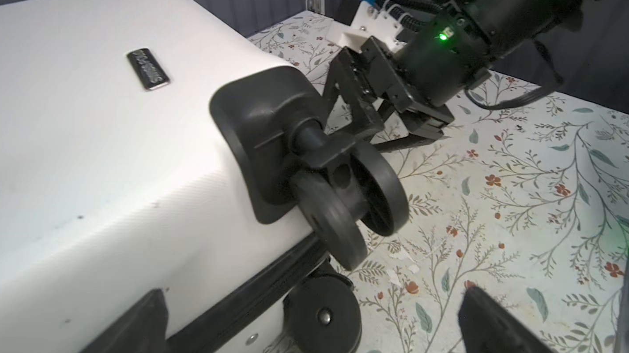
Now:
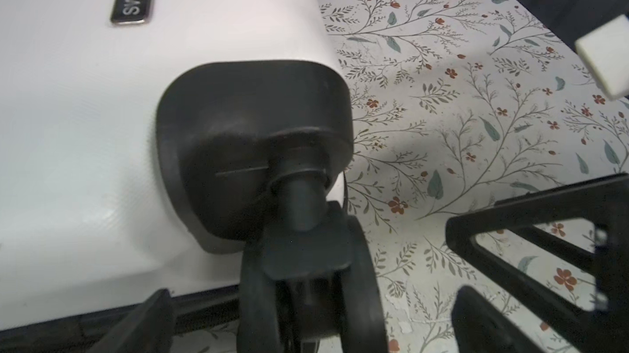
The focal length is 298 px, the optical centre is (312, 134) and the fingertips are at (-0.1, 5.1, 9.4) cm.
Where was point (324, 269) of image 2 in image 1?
[343, 151]
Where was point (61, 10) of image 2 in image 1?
[106, 95]
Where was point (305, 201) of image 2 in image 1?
[313, 135]
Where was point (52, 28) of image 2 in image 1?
[108, 104]
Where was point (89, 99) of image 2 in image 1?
[164, 124]
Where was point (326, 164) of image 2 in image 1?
[314, 117]
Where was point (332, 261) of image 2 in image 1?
[345, 147]
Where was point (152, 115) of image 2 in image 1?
[209, 117]
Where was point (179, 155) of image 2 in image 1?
[236, 132]
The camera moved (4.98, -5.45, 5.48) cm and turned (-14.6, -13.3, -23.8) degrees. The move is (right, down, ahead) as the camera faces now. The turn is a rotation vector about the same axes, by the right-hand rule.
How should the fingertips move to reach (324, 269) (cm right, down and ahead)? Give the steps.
In image 1: (343, 151)
Lens distortion: small
Without the rotation = (343, 151) rotated by (14.6, 13.3, 23.8) degrees = (421, 102)
Parallax in y = 102 - 269 = -167 px
Pixels from centre = 102 - 134 = -32 px
Depth = (focal length * move down - pixels from centre * move ahead) / parallax = (298 * (-5.45) - (-32) * 5.48) / (-167) = (-1624.1 - (-175.36)) / (-167) = -1448.74 / (-167) = 8.7 cm
Right of the camera ≈ 0.3 cm
Down from the camera ≈ 3.6 cm
Offset = (right, down, depth) - fingertips = (0.3, 3.6, 8.7) - (-0.1, 5.1, 9.4) = (0.4, -1.5, -0.7) cm
Between the fingers? maybe
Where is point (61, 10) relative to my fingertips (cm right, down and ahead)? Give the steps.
In image 1: (106, 95)
Lens distortion: small
Without the rotation = (106, 95) rotated by (14.6, 13.3, 23.8) degrees = (226, -42)
Parallax in x = 226 - 61 = 165 px
Pixels from centre = 226 - 312 = -86 px
Depth = (focal length * move right - pixels from centre * move ahead) / parallax = (298 * 4.98 - (-86) * 5.48) / 165 = (1484.04 - (-471.28)) / 165 = 1955.32 / 165 = 11.9 cm
Right of the camera ≈ -10.1 cm
Down from the camera ≈ -4.6 cm
Offset = (right, down, depth) - fingertips = (-10.1, -4.6, 11.9) - (-0.1, 5.1, 9.4) = (-10.0, -9.7, 2.5) cm
Between the fingers? no
